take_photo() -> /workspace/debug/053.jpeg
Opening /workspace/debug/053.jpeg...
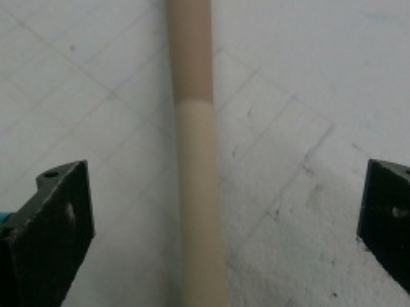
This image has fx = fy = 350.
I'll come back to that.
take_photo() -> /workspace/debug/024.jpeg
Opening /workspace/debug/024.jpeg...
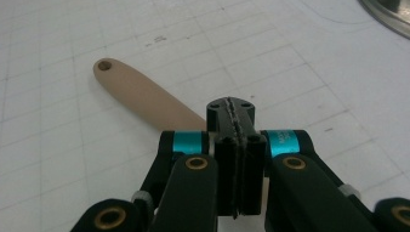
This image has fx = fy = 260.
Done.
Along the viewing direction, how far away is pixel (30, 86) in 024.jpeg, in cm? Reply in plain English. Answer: Its depth is about 17.1cm.
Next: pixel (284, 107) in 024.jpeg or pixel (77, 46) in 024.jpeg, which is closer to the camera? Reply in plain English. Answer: Looks like pixel (284, 107) in 024.jpeg.
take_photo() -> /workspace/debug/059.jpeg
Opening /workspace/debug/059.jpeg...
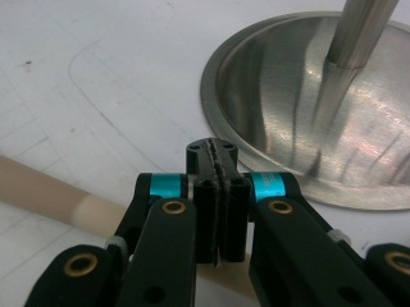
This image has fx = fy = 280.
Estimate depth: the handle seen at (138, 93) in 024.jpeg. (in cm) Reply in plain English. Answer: 15.1cm.
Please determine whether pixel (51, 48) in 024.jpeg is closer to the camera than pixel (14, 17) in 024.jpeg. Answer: Yes.
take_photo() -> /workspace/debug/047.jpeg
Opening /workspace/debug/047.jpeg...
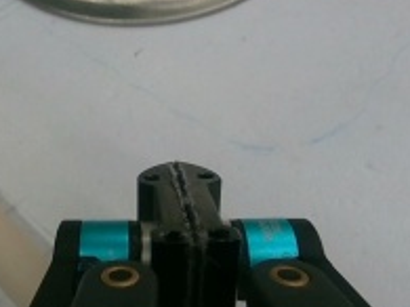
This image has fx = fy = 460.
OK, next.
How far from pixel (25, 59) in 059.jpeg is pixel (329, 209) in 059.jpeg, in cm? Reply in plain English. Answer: I'd say 21.5cm.
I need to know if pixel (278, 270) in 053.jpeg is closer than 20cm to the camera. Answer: Yes.
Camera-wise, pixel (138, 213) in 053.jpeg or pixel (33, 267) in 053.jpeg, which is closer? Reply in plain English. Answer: Pixel (33, 267) in 053.jpeg is closest.
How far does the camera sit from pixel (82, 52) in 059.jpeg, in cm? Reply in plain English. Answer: Somewhere near 19.1cm.
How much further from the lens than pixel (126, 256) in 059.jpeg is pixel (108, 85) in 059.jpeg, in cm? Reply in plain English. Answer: Depth difference is 10.5cm.
